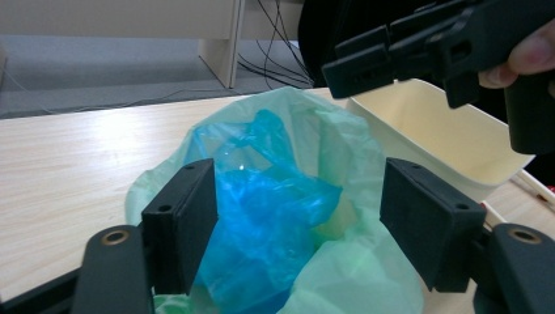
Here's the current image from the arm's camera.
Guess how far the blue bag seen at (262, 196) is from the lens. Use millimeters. ~196 millimeters
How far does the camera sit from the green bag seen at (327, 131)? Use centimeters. ~20 centimeters
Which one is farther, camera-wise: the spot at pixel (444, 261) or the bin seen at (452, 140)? the bin seen at (452, 140)
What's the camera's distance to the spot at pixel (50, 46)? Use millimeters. ~1801 millimeters
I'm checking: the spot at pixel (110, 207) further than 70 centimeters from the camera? no
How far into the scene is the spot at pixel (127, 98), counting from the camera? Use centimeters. ~155 centimeters
